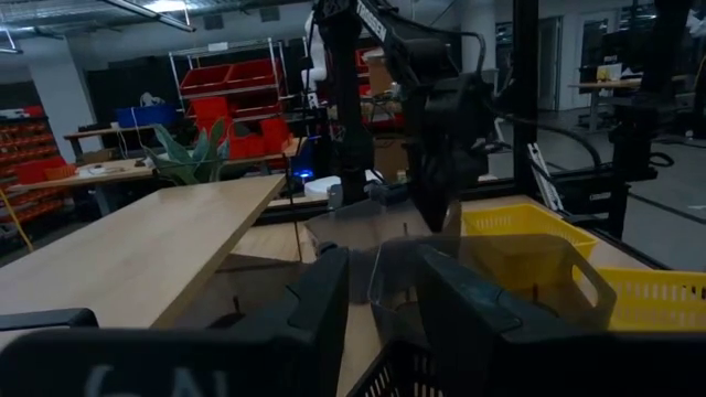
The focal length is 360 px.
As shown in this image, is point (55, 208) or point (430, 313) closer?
point (430, 313)

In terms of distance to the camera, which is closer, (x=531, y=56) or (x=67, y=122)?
(x=531, y=56)

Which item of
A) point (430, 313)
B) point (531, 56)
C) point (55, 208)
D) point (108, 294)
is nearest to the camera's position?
point (430, 313)

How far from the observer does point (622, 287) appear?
1.169 feet

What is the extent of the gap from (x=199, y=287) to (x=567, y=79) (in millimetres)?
5526

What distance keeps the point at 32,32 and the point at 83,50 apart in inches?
19.22

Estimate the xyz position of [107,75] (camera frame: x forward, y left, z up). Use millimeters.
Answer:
(4541, 3182, 1626)

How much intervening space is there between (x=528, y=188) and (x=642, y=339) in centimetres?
83.1

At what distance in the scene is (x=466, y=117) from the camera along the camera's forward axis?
1.371 feet

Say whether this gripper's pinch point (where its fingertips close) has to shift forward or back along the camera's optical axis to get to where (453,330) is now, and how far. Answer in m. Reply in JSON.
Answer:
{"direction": "back", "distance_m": 0.032}

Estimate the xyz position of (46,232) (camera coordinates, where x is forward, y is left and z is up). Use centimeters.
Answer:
(352.6, 307.8, -30.0)

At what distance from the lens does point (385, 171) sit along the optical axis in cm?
271.1

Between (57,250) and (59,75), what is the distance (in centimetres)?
546.6

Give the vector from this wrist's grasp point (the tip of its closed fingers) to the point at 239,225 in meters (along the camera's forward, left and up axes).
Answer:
(0.234, 0.121, -0.003)

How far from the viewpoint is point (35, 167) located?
2552mm

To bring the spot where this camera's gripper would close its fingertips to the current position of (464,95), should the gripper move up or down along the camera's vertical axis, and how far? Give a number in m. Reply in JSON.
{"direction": "up", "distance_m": 0.143}

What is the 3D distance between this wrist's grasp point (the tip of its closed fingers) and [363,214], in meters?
0.573

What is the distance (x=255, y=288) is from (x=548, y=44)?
17.222 feet

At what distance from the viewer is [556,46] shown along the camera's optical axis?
453.9cm

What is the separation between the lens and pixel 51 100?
436.0 centimetres

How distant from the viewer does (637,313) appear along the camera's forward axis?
1.163ft

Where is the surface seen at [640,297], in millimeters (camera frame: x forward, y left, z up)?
(352, -284, -95)

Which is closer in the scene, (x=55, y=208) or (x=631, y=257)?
(x=631, y=257)

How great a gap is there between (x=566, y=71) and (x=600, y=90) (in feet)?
1.822

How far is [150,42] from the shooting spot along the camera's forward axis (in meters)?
4.523

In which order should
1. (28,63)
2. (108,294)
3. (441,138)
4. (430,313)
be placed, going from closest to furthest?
1. (430,313)
2. (108,294)
3. (441,138)
4. (28,63)

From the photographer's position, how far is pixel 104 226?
1.292 feet
